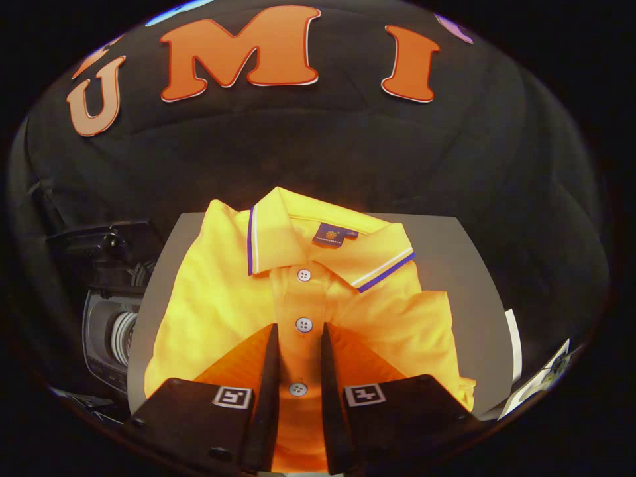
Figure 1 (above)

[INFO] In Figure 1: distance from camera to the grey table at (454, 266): 23 cm
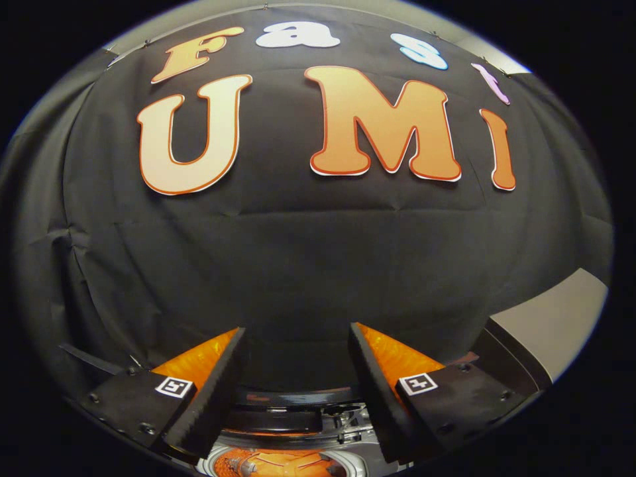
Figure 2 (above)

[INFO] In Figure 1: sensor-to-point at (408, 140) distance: 54 cm
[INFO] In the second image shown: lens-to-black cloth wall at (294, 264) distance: 45 cm
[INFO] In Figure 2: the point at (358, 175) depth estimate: 42 cm
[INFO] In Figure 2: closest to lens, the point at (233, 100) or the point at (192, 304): The point at (233, 100)
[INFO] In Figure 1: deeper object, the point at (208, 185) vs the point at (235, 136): The point at (208, 185)
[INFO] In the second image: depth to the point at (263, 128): 38 cm
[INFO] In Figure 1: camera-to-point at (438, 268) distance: 23 cm
